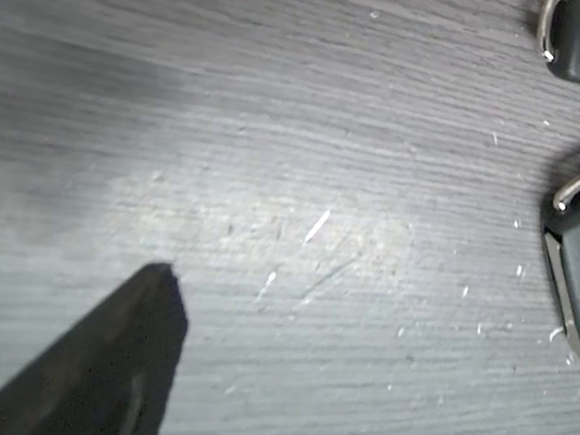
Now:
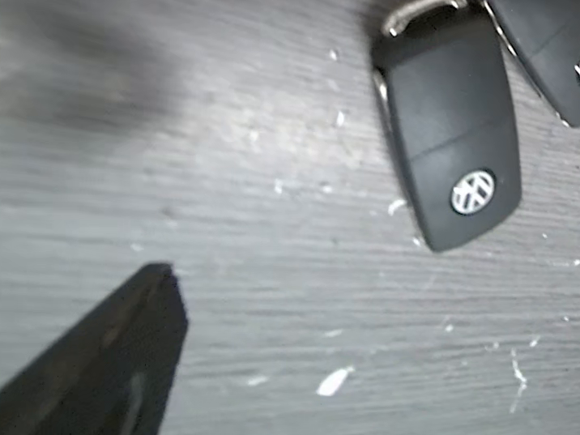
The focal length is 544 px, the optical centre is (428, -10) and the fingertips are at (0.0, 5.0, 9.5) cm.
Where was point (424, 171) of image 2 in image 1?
out of view
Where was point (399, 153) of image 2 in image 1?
[570, 296]
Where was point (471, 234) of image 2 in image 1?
out of view
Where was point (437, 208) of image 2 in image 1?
out of view
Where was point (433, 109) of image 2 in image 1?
out of view
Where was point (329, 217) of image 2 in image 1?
[510, 349]
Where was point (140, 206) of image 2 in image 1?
[394, 354]
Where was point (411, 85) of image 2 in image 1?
[579, 245]
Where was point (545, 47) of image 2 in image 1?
out of view
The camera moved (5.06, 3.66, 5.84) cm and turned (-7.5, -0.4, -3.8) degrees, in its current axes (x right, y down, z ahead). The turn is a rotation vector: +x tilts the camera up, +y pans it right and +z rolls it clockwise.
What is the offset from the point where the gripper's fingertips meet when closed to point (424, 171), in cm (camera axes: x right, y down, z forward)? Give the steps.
Same point in image 1: out of view, so can't triangulate
Depth by eye ≈ 13.8 cm
Right of the camera ≈ -0.1 cm
Down from the camera ≈ 4.3 cm
Offset = (right, down, depth) − fingertips = (-0.1, 4.3, 13.8) − (0.0, 5.0, 9.5) = (-0.1, -0.7, 4.3) cm
Between the fingers? no
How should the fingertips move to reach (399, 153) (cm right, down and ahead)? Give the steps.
Same point in image 1: (570, 296)
Lens distortion: small
With the camera's turn undone = (570, 296) rotated by (7.5, 0.4, 3.8) degrees = (548, 217)
Disparity in x = 548 − 399 = 149 px
Pixels from centre = 548 − 428 = 120 px
Depth = (focal length × move right − pixels from centre × move ahead) / disparity = (544 × 5.06 − 120 × 5.84) / 149 = (2752.64 − 700.8) / 149 = 2051.84 / 149 = 13.8 cm
Right of the camera ≈ -0.7 cm
Down from the camera ≈ 3.9 cm
Offset = (right, down, depth) − fingertips = (-0.7, 3.9, 13.8) − (0.0, 5.0, 9.5) = (-0.7, -1.1, 4.3) cm
Between the fingers? no
